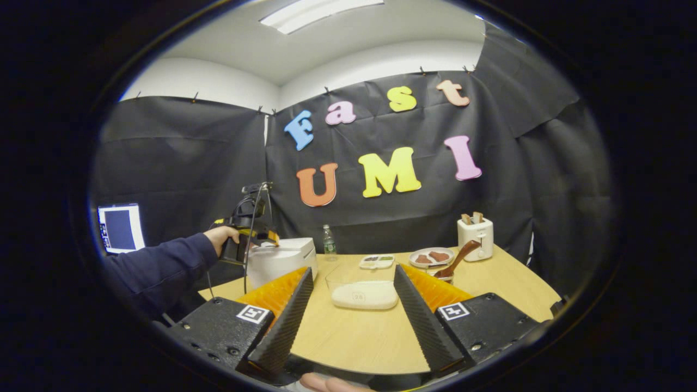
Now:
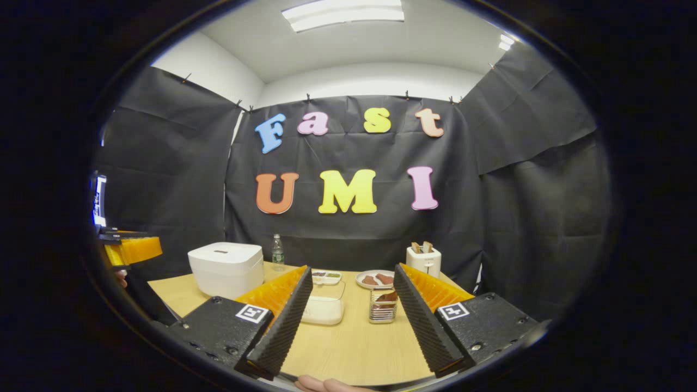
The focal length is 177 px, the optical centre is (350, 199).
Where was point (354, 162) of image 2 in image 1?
[390, 142]
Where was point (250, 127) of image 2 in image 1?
[279, 129]
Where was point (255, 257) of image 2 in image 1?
[304, 251]
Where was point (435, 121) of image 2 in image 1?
[458, 90]
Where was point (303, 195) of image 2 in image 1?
[345, 182]
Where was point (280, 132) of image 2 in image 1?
[309, 127]
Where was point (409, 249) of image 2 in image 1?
[460, 222]
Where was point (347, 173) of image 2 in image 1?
[384, 154]
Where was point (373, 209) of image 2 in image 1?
[418, 185]
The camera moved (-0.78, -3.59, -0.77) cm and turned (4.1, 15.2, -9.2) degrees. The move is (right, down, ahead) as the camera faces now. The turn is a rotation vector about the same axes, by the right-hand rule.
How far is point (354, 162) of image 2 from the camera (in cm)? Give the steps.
Same point in image 1: (390, 142)
Lens distortion: too large to triangulate
Depth ≈ 109.3 cm
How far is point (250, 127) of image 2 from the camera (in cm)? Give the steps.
Same point in image 1: (279, 129)
Lens distortion: too large to triangulate
Depth ≈ 118.4 cm
